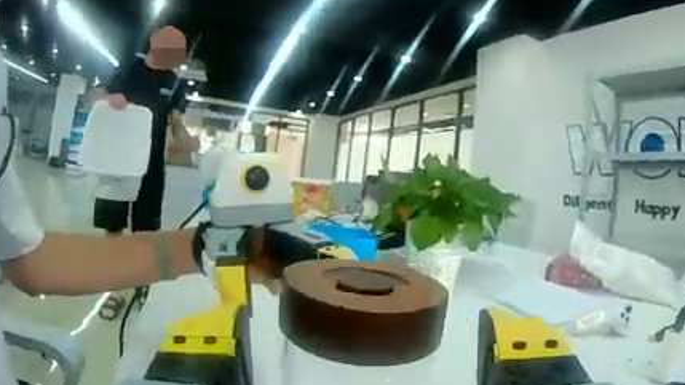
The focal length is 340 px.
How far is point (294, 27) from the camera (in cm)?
413.5
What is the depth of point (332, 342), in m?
0.111
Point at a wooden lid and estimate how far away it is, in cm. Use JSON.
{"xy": [355, 313], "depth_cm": 11.2}
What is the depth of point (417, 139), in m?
5.627
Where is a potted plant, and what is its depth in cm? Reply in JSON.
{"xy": [451, 210], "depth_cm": 80.2}
